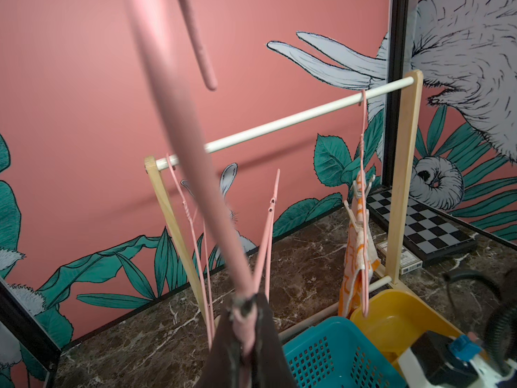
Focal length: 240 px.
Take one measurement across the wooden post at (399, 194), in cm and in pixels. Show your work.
Real size: about 43.5 cm
Endpoints: (390, 276), (413, 70)
Apparent size = sqrt((413 - 390)^2 + (276 - 70)^2) = 207 px
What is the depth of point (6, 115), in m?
0.450
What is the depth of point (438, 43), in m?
0.681
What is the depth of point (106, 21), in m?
0.469
